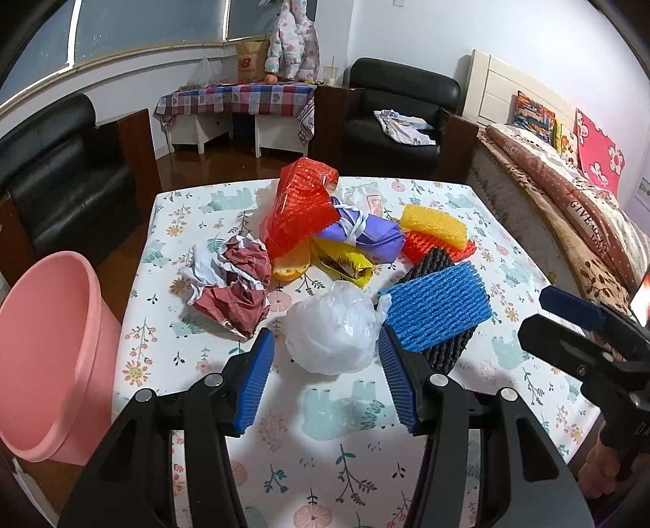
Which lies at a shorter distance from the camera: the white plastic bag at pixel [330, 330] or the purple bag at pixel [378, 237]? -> The white plastic bag
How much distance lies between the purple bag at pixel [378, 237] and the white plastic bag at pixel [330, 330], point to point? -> 105 millimeters
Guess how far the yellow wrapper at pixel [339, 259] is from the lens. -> 223 millimeters
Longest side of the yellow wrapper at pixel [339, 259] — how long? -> 58 millimeters
